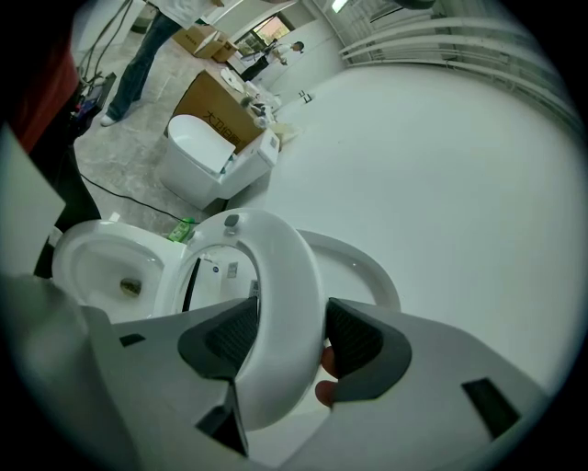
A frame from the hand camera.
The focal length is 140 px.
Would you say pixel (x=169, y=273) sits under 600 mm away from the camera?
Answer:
Yes.
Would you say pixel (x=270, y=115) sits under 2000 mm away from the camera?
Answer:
Yes.
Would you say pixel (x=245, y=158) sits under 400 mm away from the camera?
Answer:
No.
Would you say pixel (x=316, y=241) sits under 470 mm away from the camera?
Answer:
Yes.
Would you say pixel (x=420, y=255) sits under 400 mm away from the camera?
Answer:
Yes.
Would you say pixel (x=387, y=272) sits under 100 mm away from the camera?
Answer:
No.
